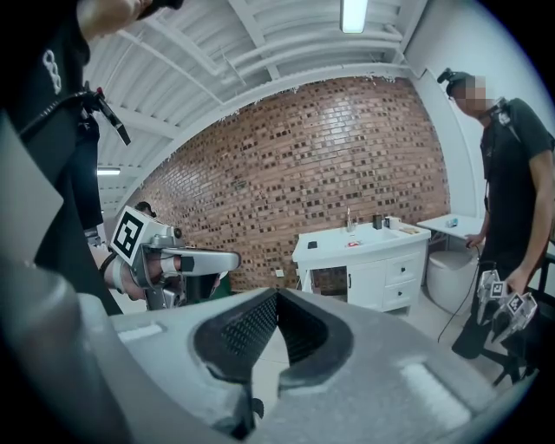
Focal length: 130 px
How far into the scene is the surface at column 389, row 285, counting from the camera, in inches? Roughly 29.5 in.
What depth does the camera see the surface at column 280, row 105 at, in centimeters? The surface at column 280, row 105 sits about 116.3 cm away.
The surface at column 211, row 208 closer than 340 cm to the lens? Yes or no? Yes.
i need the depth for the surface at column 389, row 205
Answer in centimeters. 105.4 cm, roughly.
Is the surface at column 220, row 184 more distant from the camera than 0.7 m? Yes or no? Yes.
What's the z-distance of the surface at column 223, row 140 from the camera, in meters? I'd estimate 1.411 m.
